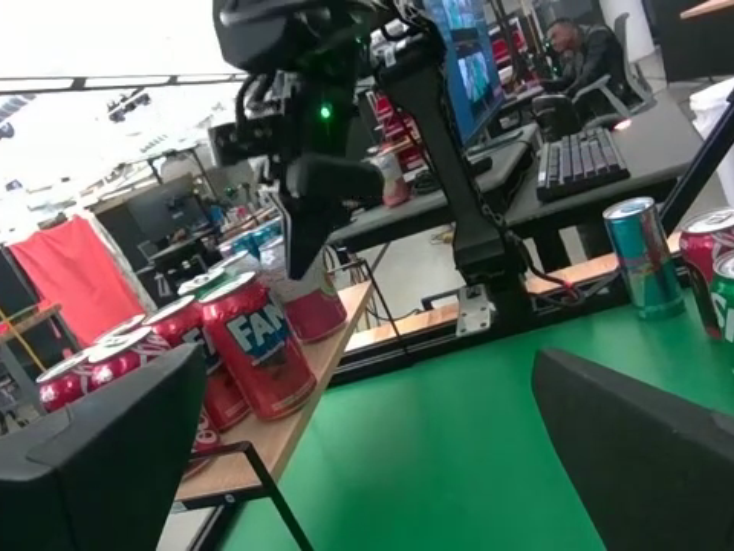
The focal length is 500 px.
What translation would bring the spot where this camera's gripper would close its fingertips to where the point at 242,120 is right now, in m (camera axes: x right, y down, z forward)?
(-0.092, -0.133, 0.244)

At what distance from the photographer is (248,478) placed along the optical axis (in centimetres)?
36.0

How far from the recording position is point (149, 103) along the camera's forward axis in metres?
4.332

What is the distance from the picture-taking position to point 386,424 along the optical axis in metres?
0.632

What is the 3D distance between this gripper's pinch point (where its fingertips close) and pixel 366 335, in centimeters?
76.2

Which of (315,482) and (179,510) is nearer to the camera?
(179,510)

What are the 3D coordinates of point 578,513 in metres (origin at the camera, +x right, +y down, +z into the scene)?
(0.167, 0.189, 0.405)

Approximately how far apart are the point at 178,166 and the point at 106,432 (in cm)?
480.6

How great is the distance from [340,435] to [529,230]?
0.550 metres

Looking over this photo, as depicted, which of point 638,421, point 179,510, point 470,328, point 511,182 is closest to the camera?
point 638,421

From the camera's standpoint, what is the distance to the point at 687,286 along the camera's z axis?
2.072 ft

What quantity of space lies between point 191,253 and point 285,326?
362.0 centimetres

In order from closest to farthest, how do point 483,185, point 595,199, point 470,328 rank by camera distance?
point 470,328, point 595,199, point 483,185

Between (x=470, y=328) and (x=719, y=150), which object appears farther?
(x=470, y=328)

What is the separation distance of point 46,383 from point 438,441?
39.6 centimetres

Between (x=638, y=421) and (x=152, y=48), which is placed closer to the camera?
(x=638, y=421)

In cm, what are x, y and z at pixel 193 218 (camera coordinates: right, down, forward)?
(-143.6, -47.3, 397.9)

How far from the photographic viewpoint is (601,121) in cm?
140.4

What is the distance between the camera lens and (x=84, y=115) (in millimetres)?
4225

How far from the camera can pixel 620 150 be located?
1.089m

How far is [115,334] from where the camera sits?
45.2 centimetres

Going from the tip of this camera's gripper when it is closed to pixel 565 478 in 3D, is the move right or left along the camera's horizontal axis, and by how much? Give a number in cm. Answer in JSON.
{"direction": "right", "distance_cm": 17.0}

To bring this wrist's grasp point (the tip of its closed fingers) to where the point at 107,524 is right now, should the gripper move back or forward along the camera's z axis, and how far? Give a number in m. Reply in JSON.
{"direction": "back", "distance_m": 0.044}

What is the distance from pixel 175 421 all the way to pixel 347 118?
1.092 ft

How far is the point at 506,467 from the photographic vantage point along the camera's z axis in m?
0.481

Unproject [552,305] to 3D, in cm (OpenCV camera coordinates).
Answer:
(25.2, 4.1, 69.9)

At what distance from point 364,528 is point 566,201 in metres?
0.697
